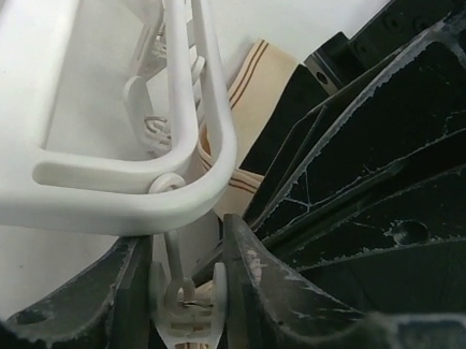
Quick one: lateral offset from the jaws to the small dangling clip at (192,306)? I need it in millimeters. No need to be exact. Tell me briefly.
=> Best guess: 1 millimeter right.
